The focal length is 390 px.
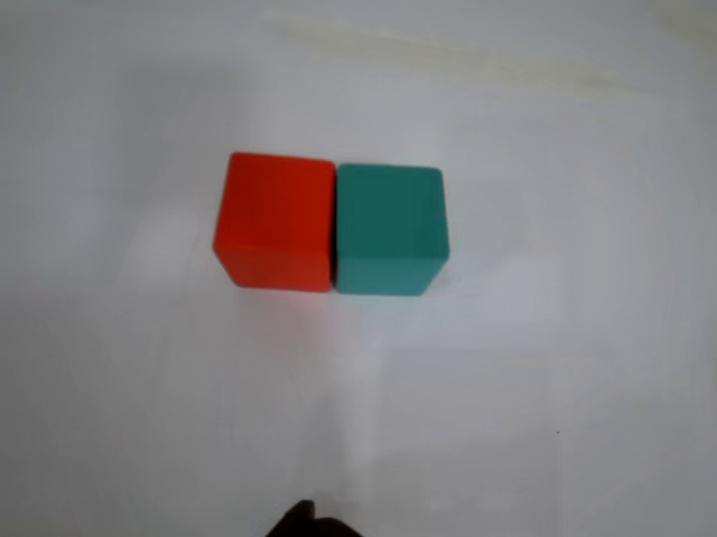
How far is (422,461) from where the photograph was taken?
0.147 metres

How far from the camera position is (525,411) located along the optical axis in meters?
0.157

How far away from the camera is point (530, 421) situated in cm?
15.5

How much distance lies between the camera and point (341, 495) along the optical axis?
0.142m

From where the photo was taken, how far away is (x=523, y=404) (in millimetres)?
158

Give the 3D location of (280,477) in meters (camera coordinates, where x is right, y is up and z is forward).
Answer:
(-0.017, -0.067, 0.143)

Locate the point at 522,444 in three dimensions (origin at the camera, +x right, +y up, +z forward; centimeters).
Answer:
(7.6, -5.9, 15.2)

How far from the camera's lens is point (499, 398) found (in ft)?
0.519

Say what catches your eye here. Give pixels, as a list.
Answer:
- red cube (278,220)
- blue cube (389,228)

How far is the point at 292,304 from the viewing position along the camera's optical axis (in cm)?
16.7

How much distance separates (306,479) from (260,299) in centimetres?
7.3

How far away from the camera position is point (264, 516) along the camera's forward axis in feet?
0.459
